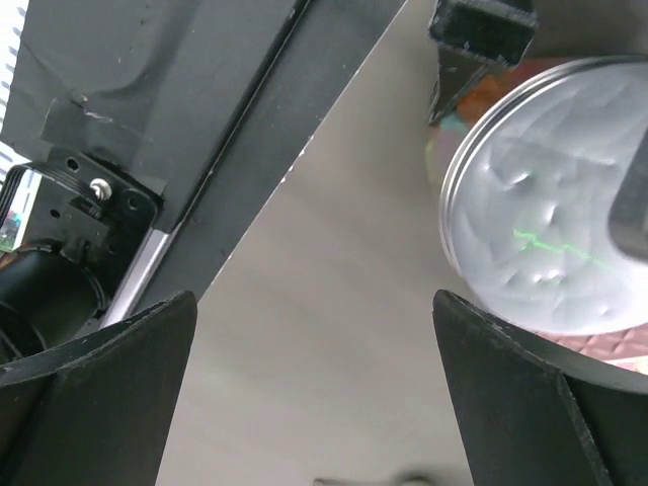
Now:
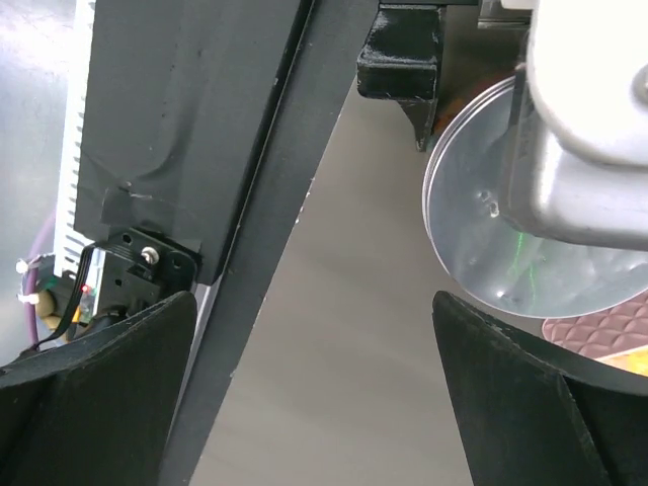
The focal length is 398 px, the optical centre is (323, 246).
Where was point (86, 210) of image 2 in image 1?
[21, 119]
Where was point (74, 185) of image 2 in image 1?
[7, 85]
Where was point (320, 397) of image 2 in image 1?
[270, 364]
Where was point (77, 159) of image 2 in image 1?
[14, 51]
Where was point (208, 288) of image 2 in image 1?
[165, 235]
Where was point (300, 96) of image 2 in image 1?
[312, 38]
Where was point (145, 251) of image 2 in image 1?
[95, 183]
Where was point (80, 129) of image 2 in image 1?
[23, 12]
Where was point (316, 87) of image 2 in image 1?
[333, 31]
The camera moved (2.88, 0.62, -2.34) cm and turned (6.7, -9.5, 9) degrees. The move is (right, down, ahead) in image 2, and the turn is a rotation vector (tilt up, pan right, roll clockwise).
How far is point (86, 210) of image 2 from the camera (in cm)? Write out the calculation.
In image 1: (21, 119)
Lens distortion: small
Without the rotation = (21, 119) rotated by (-6.7, 9.5, -9) degrees = (109, 216)
Parallax in x = 109 - 86 = 23 px
Pixels from centre = 109 - 323 = -214 px
Depth = (focal length * move right - pixels from centre * move ahead) / parallax = (398 * 2.88 - (-214) * (-2.34)) / 23 = (1146.24 - 500.76) / 23 = 645.48 / 23 = 28.1 cm
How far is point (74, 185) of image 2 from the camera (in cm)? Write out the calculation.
In image 1: (7, 85)
Lens distortion: small
Without the rotation = (7, 85) rotated by (-6.7, 9.5, -9) degrees = (96, 190)
Parallax in x = 96 - 74 = 22 px
Pixels from centre = 96 - 323 = -227 px
Depth = (focal length * move right - pixels from centre * move ahead) / parallax = (398 * 2.88 - (-227) * (-2.34)) / 22 = (1146.24 - 531.18) / 22 = 615.06 / 22 = 28.0 cm
